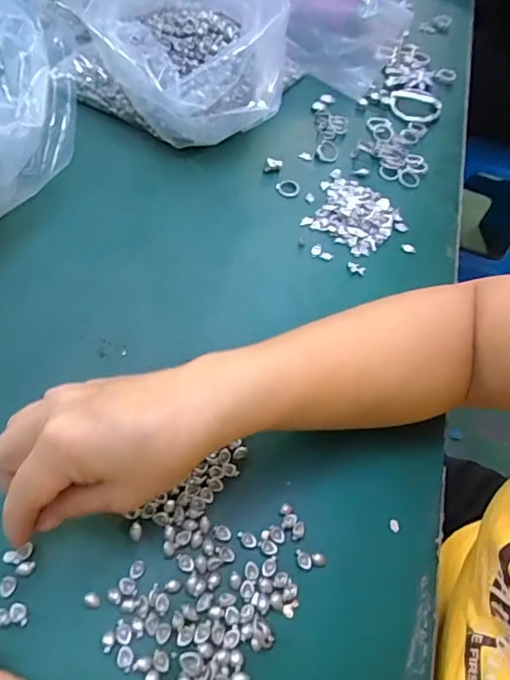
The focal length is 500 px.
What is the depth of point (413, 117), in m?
0.58
